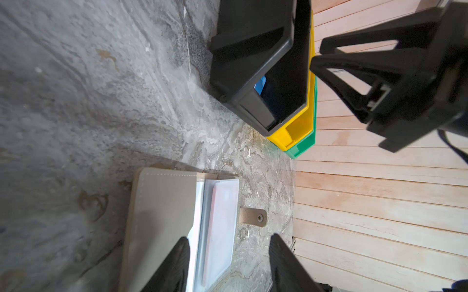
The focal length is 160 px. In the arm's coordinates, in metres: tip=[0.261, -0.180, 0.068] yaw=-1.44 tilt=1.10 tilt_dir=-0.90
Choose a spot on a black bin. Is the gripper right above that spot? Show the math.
Black bin: at (259, 45)
Going straight down, the gripper lands at: (171, 227)
Offset right in the image ≈ 0.048 m
Offset up in the image ≈ 0.133 m
Image right, in the arm's axes = (cos(yaw), sin(yaw)) = (cos(-1.44), sin(-1.44)) = (0.130, -0.991)
Image up, in the arm's axes = (-sin(yaw), cos(yaw)) = (0.991, 0.130)
Move = offset right · image right + offset up · image up = 0.048 · (0.130, -0.991) + 0.133 · (0.991, 0.130) = (0.138, -0.030) m
New position = tip + move = (0.261, -0.180) + (0.138, -0.030) = (0.399, -0.210) m
Length of the move = √(0.138² + (-0.030)²) = 0.141 m
Lined up (within 0.02 m)? 0.141 ≥ 0.02, so no
